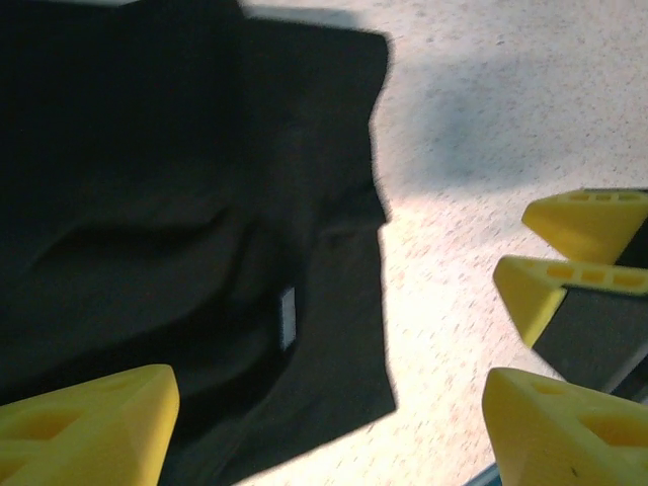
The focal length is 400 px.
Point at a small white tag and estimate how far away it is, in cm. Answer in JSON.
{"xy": [288, 318], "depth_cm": 21.3}
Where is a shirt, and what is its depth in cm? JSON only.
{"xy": [182, 223], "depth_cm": 18.1}
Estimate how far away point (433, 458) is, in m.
0.31
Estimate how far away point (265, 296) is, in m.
0.21
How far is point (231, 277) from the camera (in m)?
0.20
